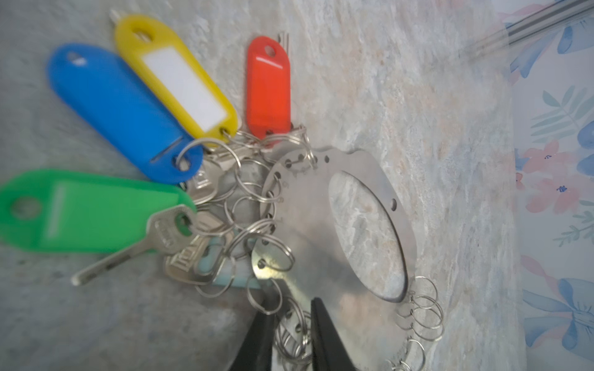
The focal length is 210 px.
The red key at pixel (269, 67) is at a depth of 10 cm.
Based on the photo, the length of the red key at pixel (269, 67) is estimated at 4 cm.
